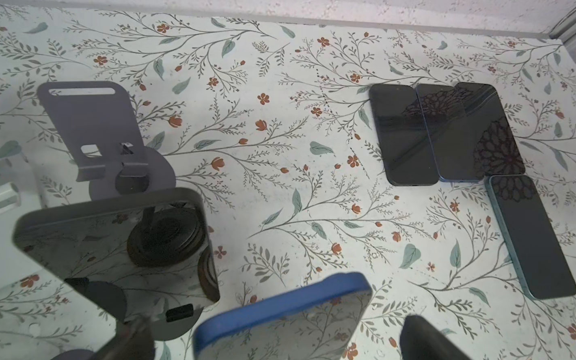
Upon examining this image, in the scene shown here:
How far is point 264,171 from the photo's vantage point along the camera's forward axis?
0.322 meters

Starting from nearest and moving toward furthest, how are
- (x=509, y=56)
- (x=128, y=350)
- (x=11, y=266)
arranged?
(x=128, y=350), (x=11, y=266), (x=509, y=56)

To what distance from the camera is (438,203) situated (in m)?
0.346

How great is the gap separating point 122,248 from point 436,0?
58.7 centimetres

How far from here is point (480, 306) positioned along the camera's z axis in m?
0.307

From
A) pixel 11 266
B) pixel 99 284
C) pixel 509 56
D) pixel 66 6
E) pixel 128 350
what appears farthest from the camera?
pixel 509 56

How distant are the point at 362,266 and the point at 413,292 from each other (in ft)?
0.201

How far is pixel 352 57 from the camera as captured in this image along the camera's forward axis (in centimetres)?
41.3

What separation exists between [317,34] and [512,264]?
393 mm

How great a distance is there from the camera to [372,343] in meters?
0.275

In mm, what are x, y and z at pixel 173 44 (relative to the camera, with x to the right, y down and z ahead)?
(-157, -173, 368)

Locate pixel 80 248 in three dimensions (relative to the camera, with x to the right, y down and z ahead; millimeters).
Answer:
(-92, 28, 119)

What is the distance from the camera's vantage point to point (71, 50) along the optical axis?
0.339 m

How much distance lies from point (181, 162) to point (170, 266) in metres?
0.177

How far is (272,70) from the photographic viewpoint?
37.9cm

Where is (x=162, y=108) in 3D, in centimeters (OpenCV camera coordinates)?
(-15.5, -8.3, 33.1)

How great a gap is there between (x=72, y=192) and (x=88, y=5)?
272mm

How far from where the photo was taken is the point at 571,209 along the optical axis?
37.7cm

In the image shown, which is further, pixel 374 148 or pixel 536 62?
pixel 536 62

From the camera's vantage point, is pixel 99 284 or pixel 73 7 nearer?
pixel 99 284

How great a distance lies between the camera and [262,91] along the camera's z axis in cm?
36.4

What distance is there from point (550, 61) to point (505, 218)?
0.349 m
